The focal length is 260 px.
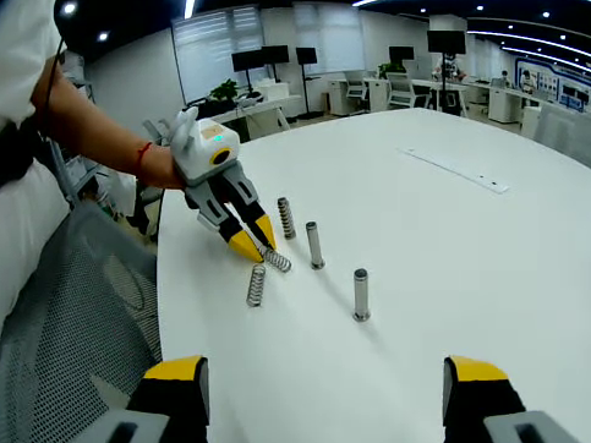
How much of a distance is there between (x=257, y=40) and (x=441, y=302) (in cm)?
513.2

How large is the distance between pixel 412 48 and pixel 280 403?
254.04 inches

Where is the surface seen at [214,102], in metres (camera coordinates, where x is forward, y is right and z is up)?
(2.177, -0.786, 1.128)

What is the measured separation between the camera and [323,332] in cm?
22.3

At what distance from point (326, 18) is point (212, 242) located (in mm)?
5585

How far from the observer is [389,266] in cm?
27.9

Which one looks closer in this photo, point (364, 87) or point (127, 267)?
point (127, 267)

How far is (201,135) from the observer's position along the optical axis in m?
0.261

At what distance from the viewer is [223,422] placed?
0.522 feet

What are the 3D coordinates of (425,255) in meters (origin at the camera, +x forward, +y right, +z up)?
(0.280, 0.155, -0.039)

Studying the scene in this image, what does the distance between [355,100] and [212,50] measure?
2829 mm

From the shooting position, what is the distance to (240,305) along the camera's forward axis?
0.888ft

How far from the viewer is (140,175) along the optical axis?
31.6 centimetres

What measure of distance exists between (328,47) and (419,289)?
18.022 ft

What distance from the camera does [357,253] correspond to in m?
0.306

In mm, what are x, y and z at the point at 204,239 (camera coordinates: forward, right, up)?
(399, -147, -27)

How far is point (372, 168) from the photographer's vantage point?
1.703 ft

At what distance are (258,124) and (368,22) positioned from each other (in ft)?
13.398

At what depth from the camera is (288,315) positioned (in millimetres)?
248

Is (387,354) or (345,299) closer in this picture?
(387,354)

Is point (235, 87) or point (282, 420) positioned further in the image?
point (235, 87)

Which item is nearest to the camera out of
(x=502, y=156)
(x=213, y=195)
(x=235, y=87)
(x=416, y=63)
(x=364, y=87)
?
(x=213, y=195)

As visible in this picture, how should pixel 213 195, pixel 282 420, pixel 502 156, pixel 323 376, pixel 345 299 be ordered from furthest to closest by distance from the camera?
pixel 502 156 → pixel 213 195 → pixel 345 299 → pixel 323 376 → pixel 282 420
